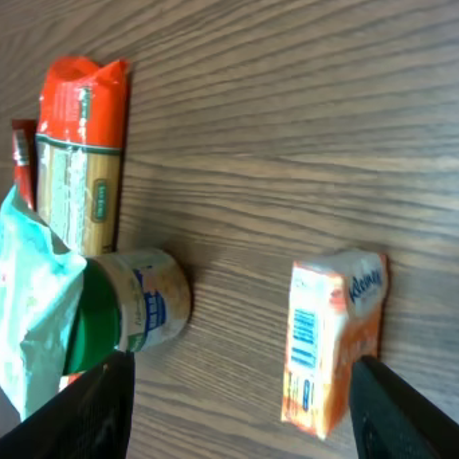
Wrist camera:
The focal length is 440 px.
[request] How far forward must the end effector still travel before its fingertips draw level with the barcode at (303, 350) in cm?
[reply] 7.2
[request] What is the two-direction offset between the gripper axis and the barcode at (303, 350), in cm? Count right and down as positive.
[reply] (2.5, 5.7)
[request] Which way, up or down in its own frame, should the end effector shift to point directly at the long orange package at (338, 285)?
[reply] down
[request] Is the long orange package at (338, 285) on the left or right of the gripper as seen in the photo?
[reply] right
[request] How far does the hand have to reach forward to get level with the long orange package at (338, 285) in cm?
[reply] 7.5
